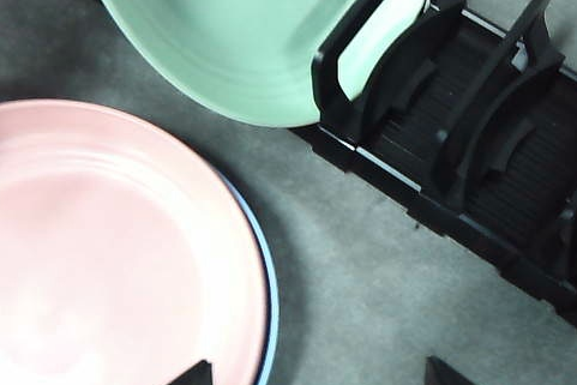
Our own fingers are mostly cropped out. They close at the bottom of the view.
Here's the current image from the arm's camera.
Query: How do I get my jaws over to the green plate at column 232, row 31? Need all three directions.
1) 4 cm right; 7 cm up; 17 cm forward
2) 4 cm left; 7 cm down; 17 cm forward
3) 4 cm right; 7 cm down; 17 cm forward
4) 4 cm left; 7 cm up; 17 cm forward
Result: 4
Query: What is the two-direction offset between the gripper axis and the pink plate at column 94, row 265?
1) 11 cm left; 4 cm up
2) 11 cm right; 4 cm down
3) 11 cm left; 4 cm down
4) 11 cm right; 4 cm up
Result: 3
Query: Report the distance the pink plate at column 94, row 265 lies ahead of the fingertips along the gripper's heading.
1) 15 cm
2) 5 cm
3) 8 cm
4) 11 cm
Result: 1
